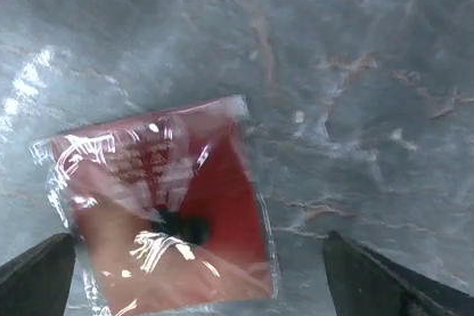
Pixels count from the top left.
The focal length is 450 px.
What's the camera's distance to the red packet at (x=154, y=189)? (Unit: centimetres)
It's about 14cm away.

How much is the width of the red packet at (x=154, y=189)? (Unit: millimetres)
The red packet at (x=154, y=189): about 62mm.

